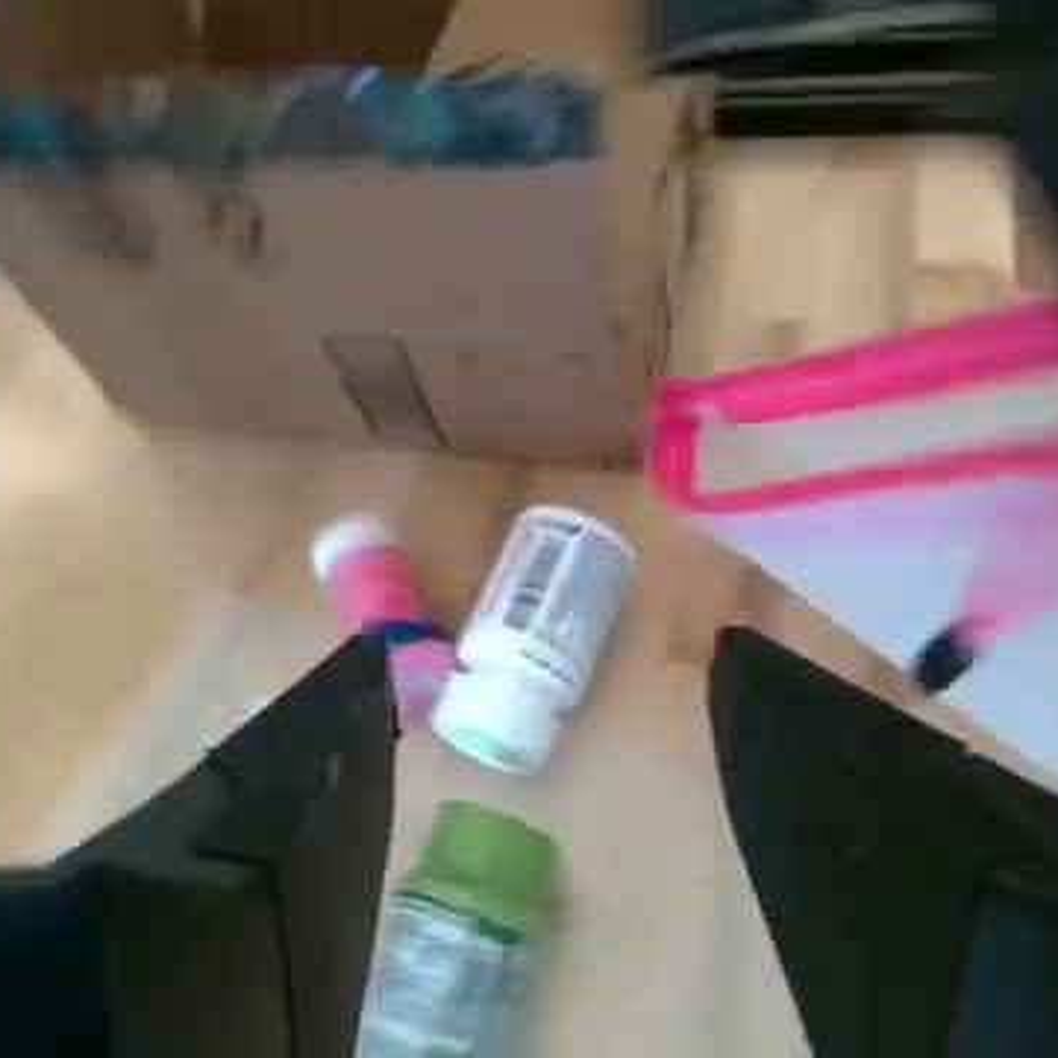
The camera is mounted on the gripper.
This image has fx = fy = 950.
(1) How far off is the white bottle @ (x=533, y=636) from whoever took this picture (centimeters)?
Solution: I'd say 34.5 centimeters.
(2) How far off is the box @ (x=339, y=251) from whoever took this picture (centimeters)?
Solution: I'd say 34.5 centimeters.
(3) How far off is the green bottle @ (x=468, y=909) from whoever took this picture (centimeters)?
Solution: I'd say 30.1 centimeters.
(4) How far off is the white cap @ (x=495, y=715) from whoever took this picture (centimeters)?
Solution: I'd say 34.0 centimeters.
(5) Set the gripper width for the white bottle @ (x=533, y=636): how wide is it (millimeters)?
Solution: I'd say 49 millimeters.
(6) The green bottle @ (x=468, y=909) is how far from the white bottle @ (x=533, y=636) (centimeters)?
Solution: About 9.6 centimeters, straight-line.
